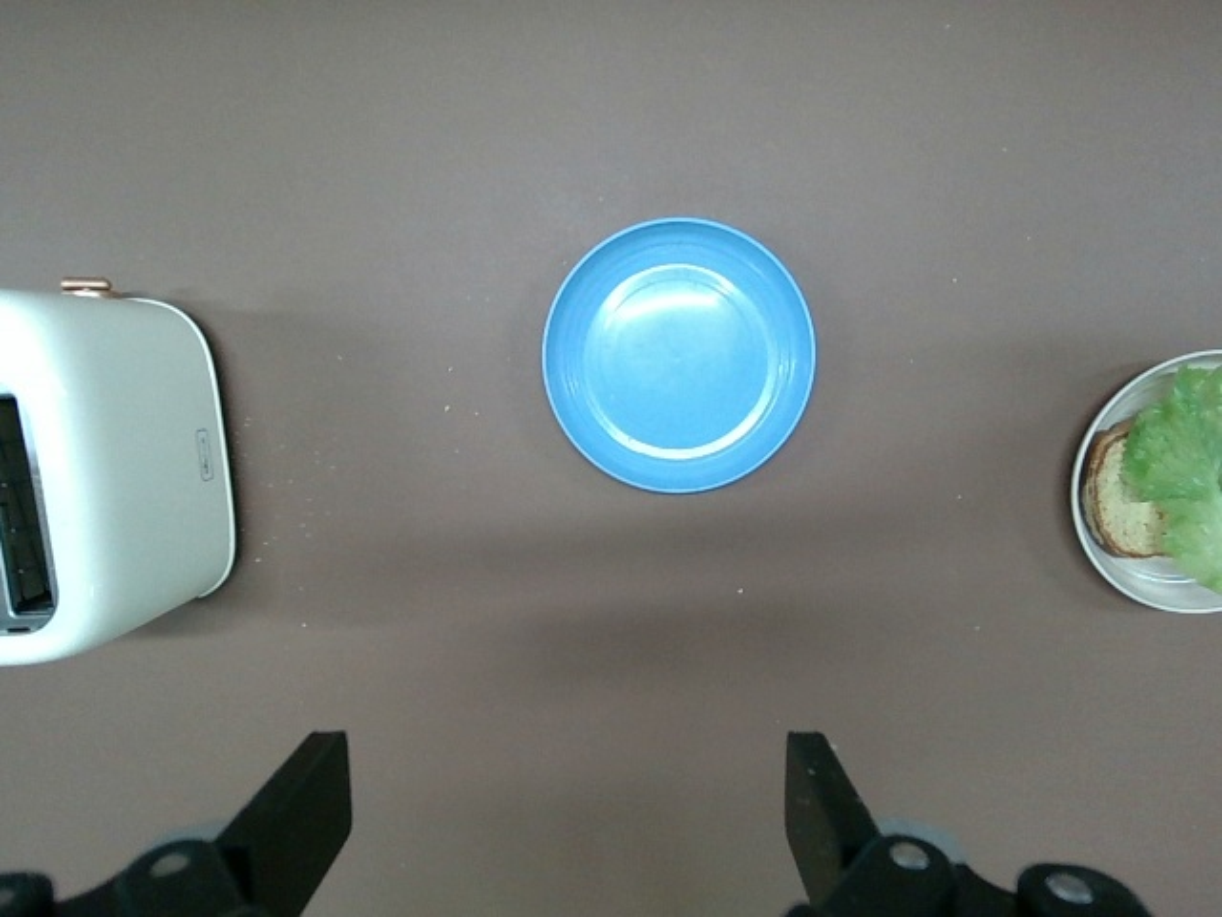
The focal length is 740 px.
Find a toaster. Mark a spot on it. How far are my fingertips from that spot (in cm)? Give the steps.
Where the fingertips would meet: pixel (570, 746), depth ~ 16.4 cm
Toaster: pixel (117, 488), depth ~ 44.5 cm
Ahead = object depth - fingertip depth = 44.5 - 16.4 = 28.1 cm
Right of the fingertips ~ -29.2 cm
Down from the fingertips ~ -4.9 cm
Distance = sqrt(ahead**2 + right**2 + down**2) = sqrt(28.1**2 + (-29.2)**2 + (-4.9)**2) = 40.8 cm
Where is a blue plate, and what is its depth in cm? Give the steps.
Pixel: (680, 333)
Opposite edges: (678, 218), (678, 491)
Apparent size = 491 - 218 = 273 px
Physical size ~ 19.9 cm
Depth = focal length * physical size / apparent size = 740 * 19.9 / 273 = 53.9 cm
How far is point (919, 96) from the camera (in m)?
0.530
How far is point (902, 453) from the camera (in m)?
0.568
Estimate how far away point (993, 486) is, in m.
0.570
